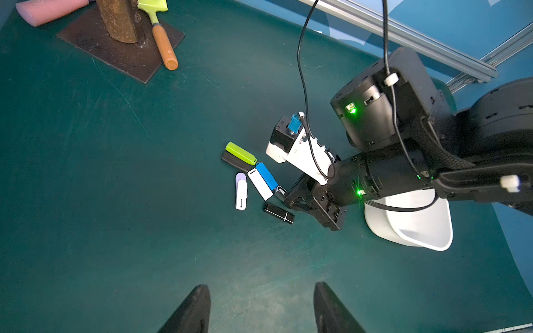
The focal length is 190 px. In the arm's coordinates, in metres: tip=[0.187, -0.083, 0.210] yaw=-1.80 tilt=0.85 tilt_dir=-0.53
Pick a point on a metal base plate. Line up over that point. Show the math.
Metal base plate: pixel (135, 60)
Where the gripper would land: (221, 256)
Error right in the picture ≈ -0.166 m
Error up in the picture ≈ 0.296 m
Picture right, in the arm's axes = (cos(yaw), sin(yaw)) = (cos(-1.80), sin(-1.80)) = (-0.227, -0.974)
Picture up, in the arm's axes = (-sin(yaw), cos(yaw)) = (0.974, -0.227)
Move = error right * picture right + error up * picture up = -0.166 * (-0.227, -0.974) + 0.296 * (0.974, -0.227) = (0.326, 0.094) m
Goal = tip + move = (0.187, -0.083) + (0.326, 0.094) = (0.513, 0.011) m
Distance to move = sqrt(0.326^2 + 0.094^2) = 0.339 m
Lined up before the move (within 0.02 m)? 0.339 >= 0.02, so no
